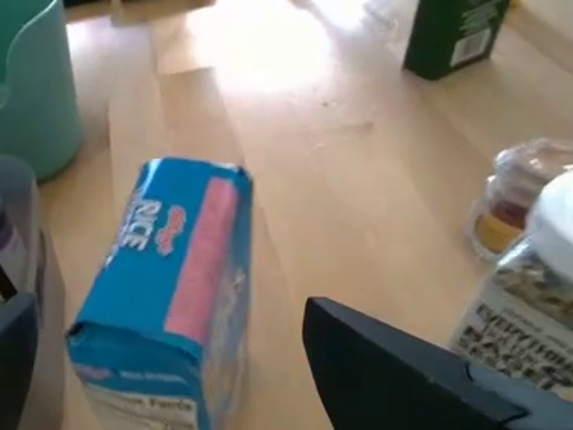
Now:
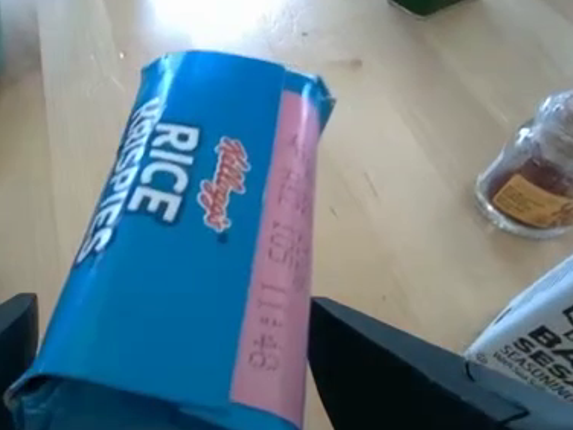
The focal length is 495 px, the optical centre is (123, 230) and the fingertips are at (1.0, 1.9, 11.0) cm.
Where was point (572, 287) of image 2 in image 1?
[480, 293]
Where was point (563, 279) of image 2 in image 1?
[479, 289]
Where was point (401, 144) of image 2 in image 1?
[402, 191]
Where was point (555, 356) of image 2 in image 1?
[484, 349]
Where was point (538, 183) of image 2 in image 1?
[504, 220]
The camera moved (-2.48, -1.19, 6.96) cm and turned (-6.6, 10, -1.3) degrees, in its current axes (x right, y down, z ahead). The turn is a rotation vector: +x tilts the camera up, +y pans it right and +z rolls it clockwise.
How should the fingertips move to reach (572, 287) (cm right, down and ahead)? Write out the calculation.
Match in image 1: (480, 293)
Lens distortion: small
With the camera's turn undone = (480, 293) rotated by (6.6, -10, 1.3) degrees = (359, 238)
Parallax in x = 359 - 572 = -213 px
Pixels from centre = 359 - 123 = 236 px
Depth = (focal length * move right - pixels from centre * move ahead) / parallax = (495 * (-2.48) - 236 * 6.96) / (-213) = (-1227.6 - 1642.56) / (-213) = -2870.16 / (-213) = 13.5 cm
Right of the camera ~ 12.4 cm
Down from the camera ~ 1.6 cm
From the fingertips = (right, down, depth) - fingertips = (12.4, 1.6, 13.5) - (1.0, 1.9, 11.0) = (11.4, -0.3, 2.5) cm
Would closing now pinch that exact spot? no
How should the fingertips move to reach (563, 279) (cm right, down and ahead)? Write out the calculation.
Match in image 1: (479, 289)
Lens distortion: small
With the camera's turn undone = (479, 289) rotated by (6.6, -10, 1.3) degrees = (359, 235)
Parallax in x = 359 - 563 = -204 px
Pixels from centre = 359 - 123 = 236 px
Depth = (focal length * move right - pixels from centre * move ahead) / parallax = (495 * (-2.48) - 236 * 6.96) / (-204) = (-1227.6 - 1642.56) / (-204) = -2870.16 / (-204) = 14.1 cm
Right of the camera ~ 12.7 cm
Down from the camera ~ 1.4 cm
From the fingertips = (right, down, depth) - fingertips = (12.7, 1.4, 14.1) - (1.0, 1.9, 11.0) = (11.7, -0.5, 3.1) cm
Would closing now pinch that exact spot? no
